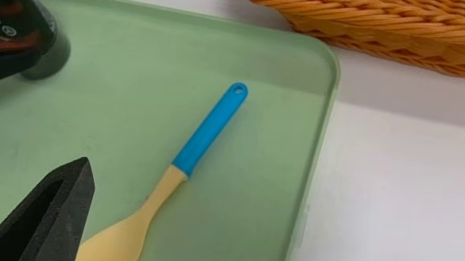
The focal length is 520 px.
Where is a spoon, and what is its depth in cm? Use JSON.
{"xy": [110, 251], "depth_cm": 34.9}
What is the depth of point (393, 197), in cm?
35.3
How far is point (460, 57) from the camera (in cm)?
34.6
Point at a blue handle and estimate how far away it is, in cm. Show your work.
Location: (216, 120)
Edges: (180, 170), (242, 83)
Span in pixels = sqrt((242 - 180)^2 + (170 - 83)^2) = 107 px
Physical span ≈ 7.7 cm
Distance = focal length * physical span / span in pixels = 520 * 7.7 / 107 = 37.4 cm
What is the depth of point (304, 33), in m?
0.392
